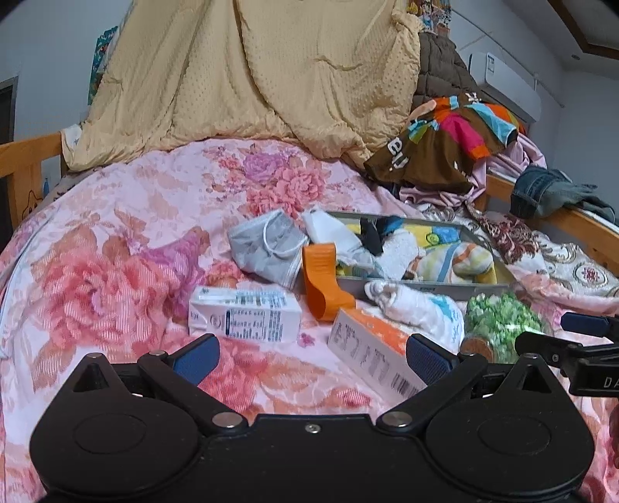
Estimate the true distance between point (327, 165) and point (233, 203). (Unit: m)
0.360 metres

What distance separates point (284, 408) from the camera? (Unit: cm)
18.9 centimetres

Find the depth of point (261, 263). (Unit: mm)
364 millimetres

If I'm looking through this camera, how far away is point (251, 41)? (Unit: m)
0.797 metres

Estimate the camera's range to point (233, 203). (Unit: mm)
551 millimetres

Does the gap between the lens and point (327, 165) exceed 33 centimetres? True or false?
true

